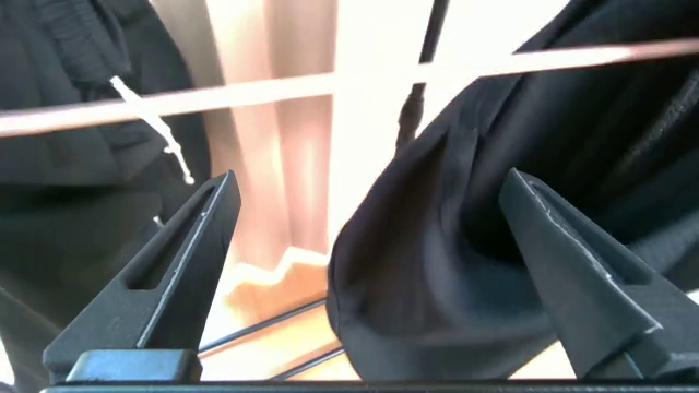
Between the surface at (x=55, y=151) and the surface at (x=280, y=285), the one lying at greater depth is the surface at (x=280, y=285).
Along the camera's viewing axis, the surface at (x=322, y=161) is 89.6 cm out.
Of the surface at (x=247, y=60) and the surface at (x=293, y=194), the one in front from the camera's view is the surface at (x=247, y=60).
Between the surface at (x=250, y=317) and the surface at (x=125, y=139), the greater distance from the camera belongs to the surface at (x=250, y=317).
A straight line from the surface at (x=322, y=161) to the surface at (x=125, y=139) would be 61.2 cm long.
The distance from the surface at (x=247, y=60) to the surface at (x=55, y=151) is 47.4 cm.
